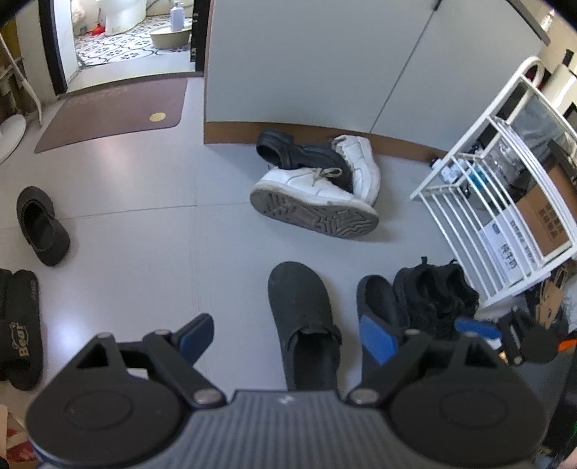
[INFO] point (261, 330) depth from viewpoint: 510 millimeters
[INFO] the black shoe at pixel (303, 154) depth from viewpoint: 634 millimeters
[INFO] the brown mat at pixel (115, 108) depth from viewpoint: 720 millimeters
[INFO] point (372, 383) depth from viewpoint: 66 millimeters
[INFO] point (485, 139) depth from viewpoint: 814 millimeters
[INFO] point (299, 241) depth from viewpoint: 621 millimeters
